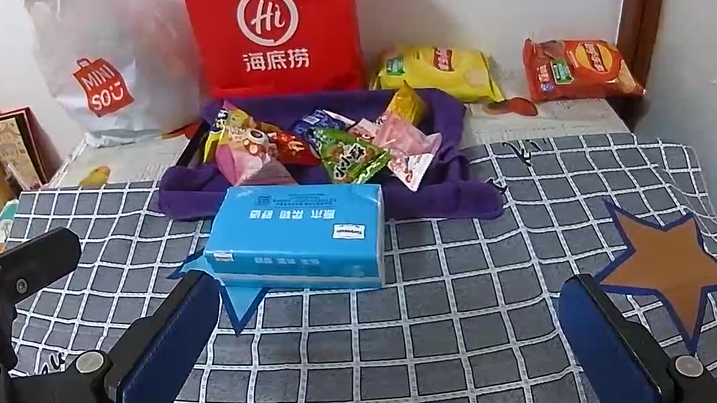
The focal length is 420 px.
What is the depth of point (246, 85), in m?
0.572
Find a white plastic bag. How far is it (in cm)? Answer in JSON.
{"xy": [117, 52], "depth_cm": 46.8}
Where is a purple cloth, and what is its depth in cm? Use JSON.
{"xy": [192, 193], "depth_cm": 41.4}
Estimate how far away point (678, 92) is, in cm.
54.4
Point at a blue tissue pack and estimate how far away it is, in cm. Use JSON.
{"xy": [274, 235], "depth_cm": 34.0}
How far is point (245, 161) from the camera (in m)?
0.438
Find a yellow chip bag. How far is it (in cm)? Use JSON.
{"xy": [462, 74], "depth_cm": 59.0}
